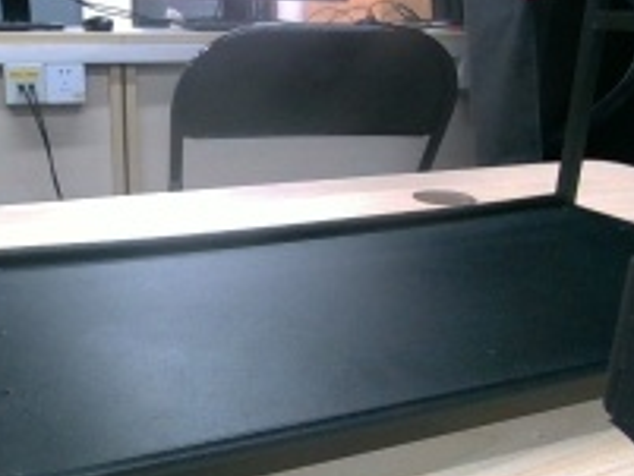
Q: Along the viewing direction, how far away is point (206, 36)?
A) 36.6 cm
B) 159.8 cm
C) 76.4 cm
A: B
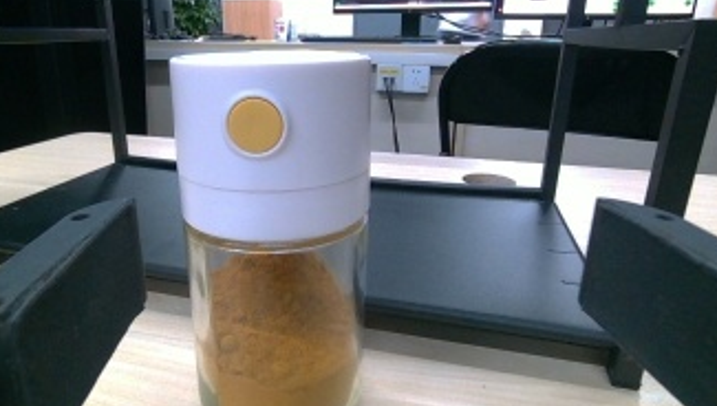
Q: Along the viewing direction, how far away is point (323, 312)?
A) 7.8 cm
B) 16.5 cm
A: B
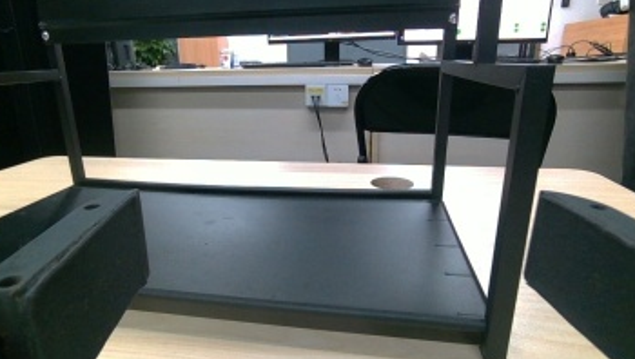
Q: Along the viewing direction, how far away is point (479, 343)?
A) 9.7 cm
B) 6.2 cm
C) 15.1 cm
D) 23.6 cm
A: D
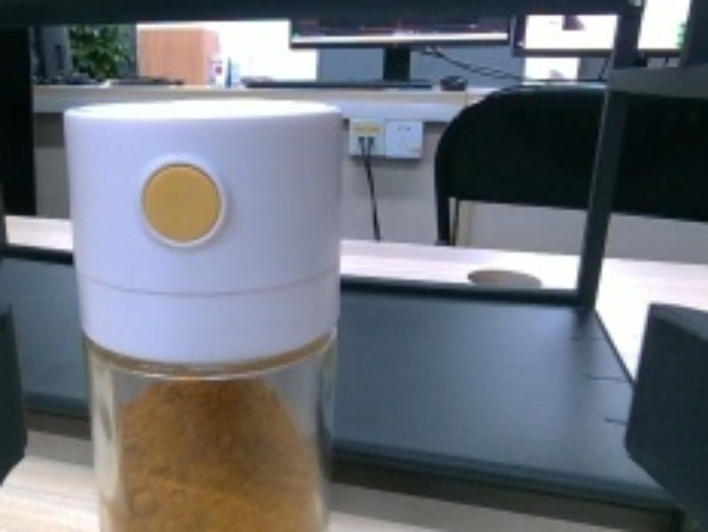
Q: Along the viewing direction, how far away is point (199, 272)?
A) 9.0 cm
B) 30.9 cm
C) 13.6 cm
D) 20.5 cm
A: C
